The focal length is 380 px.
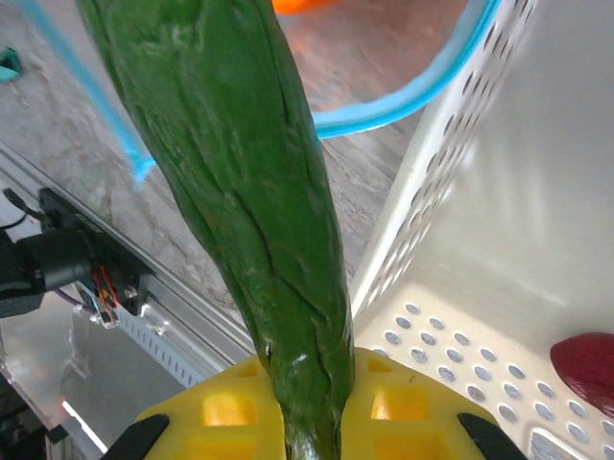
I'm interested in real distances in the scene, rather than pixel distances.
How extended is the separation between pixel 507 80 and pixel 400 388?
0.17 metres

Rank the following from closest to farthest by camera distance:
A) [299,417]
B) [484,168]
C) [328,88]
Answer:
[299,417], [484,168], [328,88]

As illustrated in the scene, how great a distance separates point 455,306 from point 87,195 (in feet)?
1.28

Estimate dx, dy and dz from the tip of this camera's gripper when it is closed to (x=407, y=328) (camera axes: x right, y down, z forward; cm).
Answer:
(5.3, 1.8, 10.9)

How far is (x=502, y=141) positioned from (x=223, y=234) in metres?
0.17

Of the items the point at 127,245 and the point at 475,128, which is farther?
the point at 127,245

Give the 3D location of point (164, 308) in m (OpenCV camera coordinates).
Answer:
(-0.151, 0.082, 0.393)

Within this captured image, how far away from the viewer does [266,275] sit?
60 mm

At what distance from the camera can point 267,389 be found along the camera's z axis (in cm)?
7.2

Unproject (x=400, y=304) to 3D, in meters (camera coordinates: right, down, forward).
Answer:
(0.053, 0.043, 0.216)

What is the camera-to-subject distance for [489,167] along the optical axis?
19.1 cm

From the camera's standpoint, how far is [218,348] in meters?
0.36

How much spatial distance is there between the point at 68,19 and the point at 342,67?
0.947 feet

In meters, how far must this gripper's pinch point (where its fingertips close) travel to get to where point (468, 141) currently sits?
0.15

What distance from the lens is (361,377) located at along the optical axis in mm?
76

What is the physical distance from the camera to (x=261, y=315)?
6.4 cm

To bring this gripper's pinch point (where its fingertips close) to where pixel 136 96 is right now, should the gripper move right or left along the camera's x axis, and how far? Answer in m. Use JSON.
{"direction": "left", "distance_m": 0.025}

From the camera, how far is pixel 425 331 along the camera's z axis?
20.3 cm

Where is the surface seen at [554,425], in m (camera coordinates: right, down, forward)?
(0.112, 0.089, 0.169)

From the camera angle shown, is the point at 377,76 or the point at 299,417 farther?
the point at 377,76

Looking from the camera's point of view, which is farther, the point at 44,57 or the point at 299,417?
the point at 44,57

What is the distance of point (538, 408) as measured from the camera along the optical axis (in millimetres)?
177

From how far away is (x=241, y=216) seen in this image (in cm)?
5.7

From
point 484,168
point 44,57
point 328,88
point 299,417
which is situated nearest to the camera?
point 299,417

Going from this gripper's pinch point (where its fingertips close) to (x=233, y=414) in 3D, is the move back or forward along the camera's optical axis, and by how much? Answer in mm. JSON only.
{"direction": "back", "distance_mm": 21}

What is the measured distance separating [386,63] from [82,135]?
0.33 metres

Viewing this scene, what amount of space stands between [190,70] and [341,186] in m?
0.20
